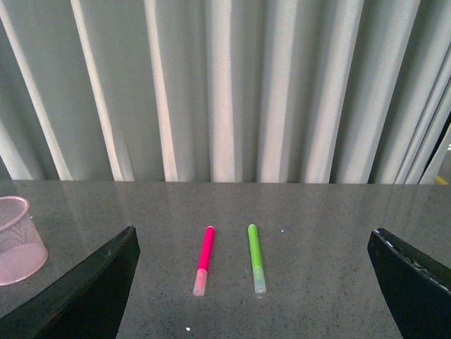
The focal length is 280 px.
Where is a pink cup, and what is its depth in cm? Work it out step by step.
Position in the image: (20, 241)
Opposite edges: (23, 198), (23, 278)
Size in pixels = 278 − 198 = 80 px
Actual size ≈ 11.8 cm
Depth = focal length × actual size ÷ size in pixels = 280 × 11.8 ÷ 80 = 41.3 cm
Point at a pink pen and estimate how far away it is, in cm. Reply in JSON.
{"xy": [205, 259], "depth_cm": 43.2}
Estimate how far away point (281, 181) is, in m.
0.668
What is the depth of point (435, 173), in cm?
63.5
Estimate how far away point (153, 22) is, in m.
0.480
